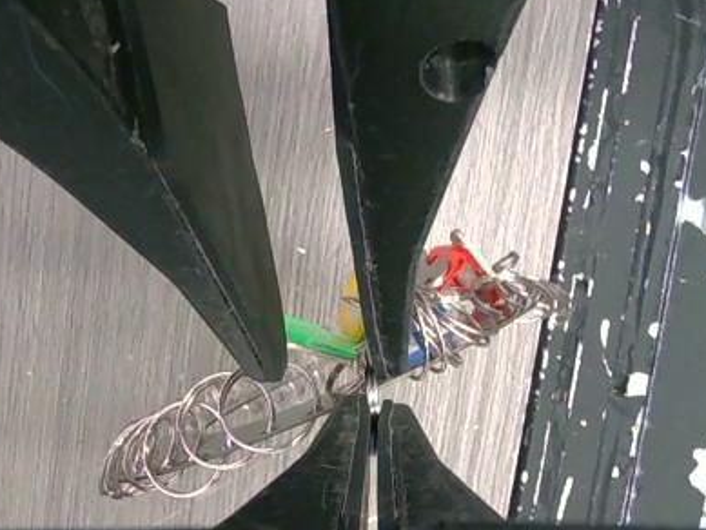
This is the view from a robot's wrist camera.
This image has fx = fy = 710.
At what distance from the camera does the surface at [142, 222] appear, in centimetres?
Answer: Around 9.9 cm.
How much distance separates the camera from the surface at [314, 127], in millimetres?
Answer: About 362 mm.
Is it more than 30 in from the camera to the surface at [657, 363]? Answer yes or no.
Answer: No
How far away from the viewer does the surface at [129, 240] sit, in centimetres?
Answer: Around 10.3 cm.
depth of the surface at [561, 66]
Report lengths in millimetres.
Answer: About 369 mm from the camera.
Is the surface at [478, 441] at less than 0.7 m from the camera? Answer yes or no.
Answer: Yes
